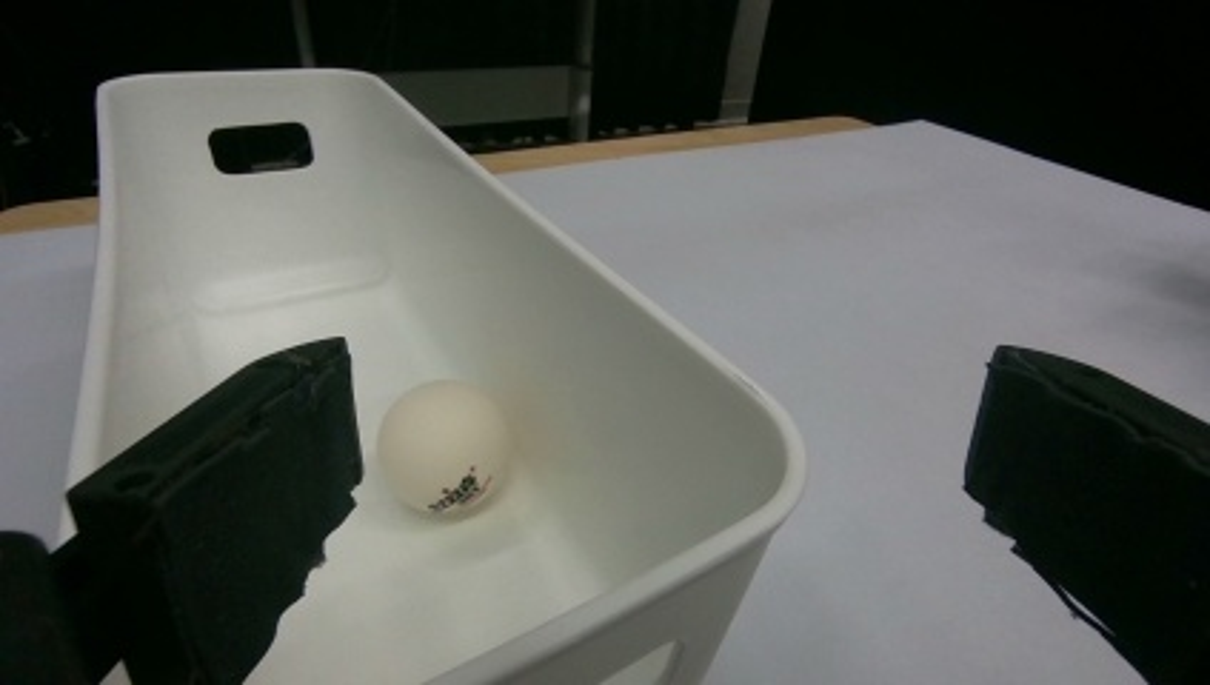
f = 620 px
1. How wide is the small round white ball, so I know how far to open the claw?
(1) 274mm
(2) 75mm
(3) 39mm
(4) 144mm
3
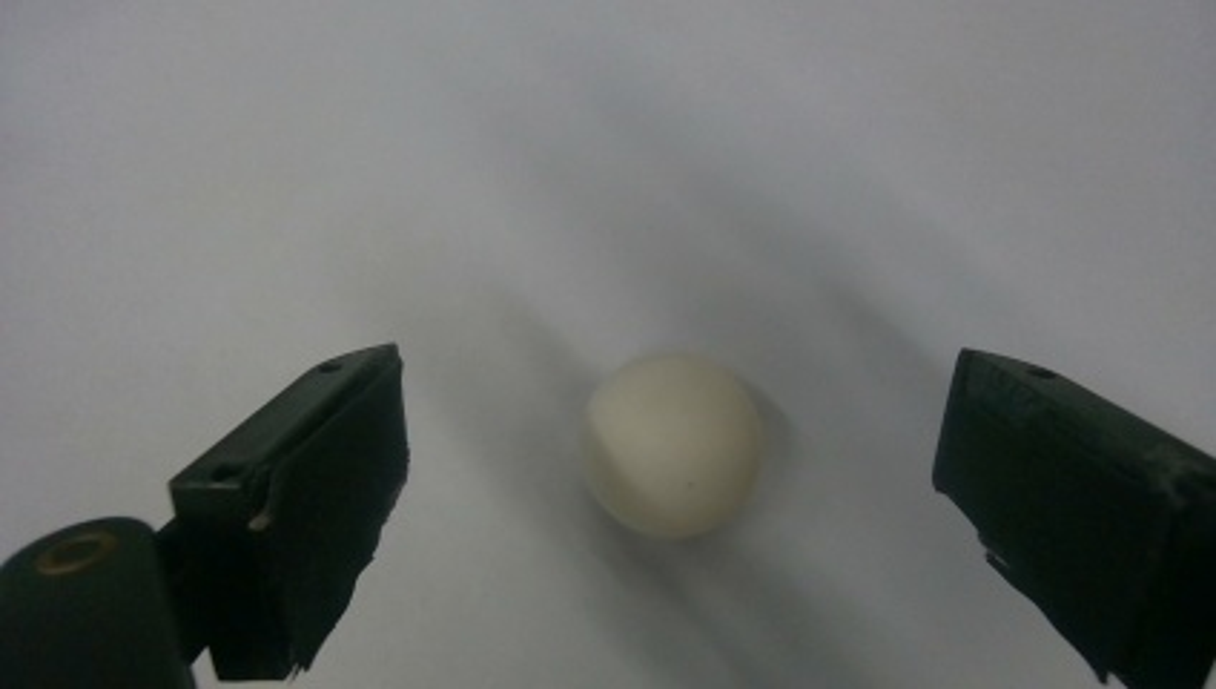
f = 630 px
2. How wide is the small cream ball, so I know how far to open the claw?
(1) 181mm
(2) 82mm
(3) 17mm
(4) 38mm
4
